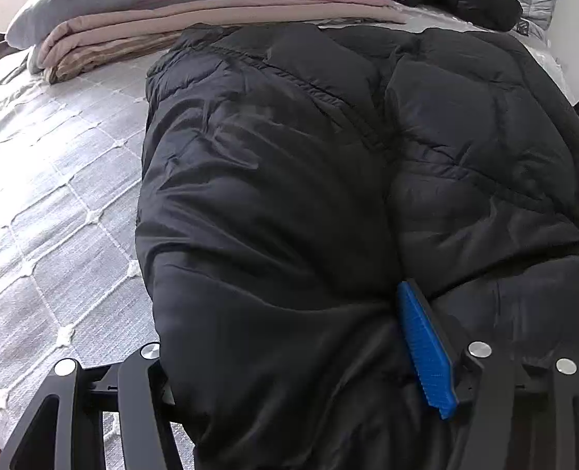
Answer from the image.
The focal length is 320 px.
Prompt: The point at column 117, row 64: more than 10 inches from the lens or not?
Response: Yes.

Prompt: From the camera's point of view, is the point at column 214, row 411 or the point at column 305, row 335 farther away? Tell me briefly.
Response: My answer is the point at column 305, row 335.

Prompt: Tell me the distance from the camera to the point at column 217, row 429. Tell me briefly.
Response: Estimated at 3.2 inches.

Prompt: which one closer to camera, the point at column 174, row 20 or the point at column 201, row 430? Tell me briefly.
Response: Pretty sure it's the point at column 201, row 430.

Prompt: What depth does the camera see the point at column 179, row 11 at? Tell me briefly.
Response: Maybe 18.2 inches.

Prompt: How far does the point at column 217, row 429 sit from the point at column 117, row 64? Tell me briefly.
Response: roughly 23.4 inches

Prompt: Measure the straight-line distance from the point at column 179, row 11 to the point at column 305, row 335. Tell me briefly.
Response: That's roughly 23.8 inches.

